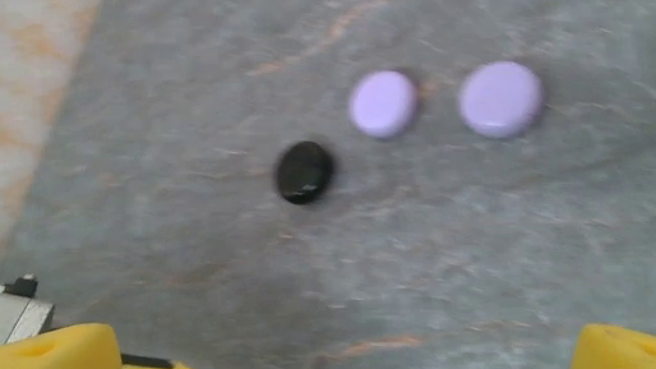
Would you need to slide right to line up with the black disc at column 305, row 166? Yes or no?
no
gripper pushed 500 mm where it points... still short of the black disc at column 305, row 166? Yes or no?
no
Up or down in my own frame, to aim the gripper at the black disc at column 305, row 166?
down
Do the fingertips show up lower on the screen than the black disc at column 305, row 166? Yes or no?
yes
